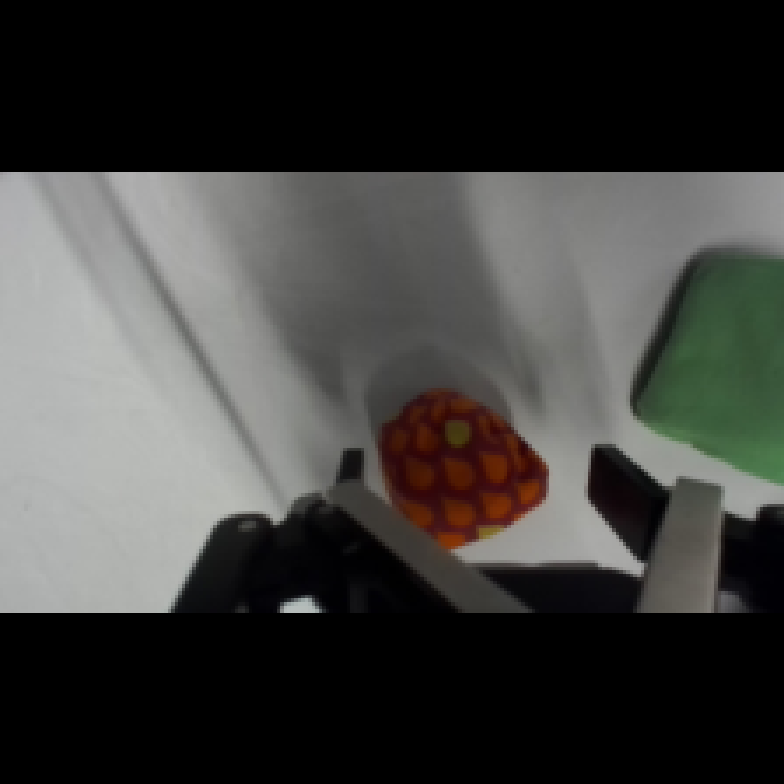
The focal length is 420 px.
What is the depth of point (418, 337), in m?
0.190
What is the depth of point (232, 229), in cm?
17.8
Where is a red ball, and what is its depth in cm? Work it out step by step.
Location: (460, 467)
Opposite edges: (400, 412), (511, 524)
Size in pixels = √((511 - 400)² + (524 - 412)²) = 158 px
Real size ≈ 6.0 cm
Depth = focal length × real size / size in pixels = 420 × 6.0 / 158 = 15.9 cm
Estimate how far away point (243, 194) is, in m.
0.174
